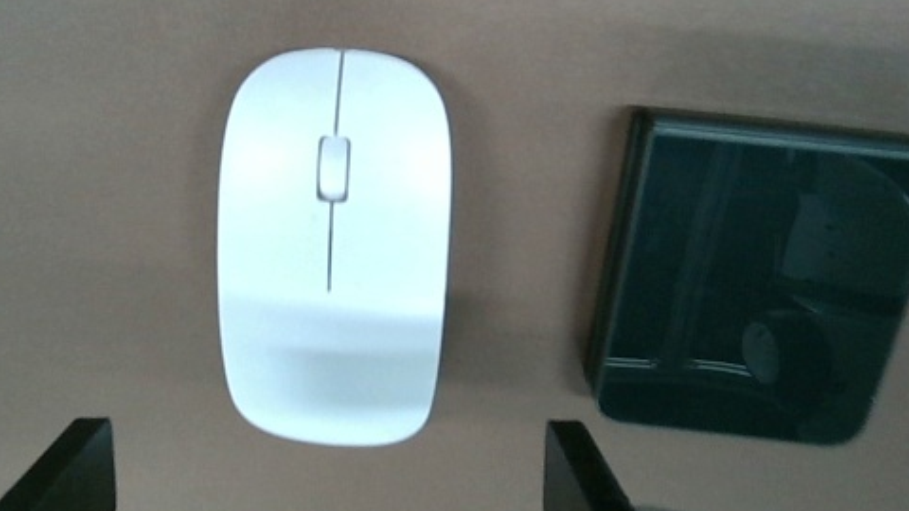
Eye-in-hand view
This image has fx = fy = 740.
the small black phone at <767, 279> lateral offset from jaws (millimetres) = right by 106
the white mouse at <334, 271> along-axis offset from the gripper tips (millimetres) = 14
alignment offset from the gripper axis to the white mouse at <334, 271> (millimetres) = right by 1; up by 40
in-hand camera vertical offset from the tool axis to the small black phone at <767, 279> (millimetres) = up by 38
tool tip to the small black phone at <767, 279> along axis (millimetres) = 18
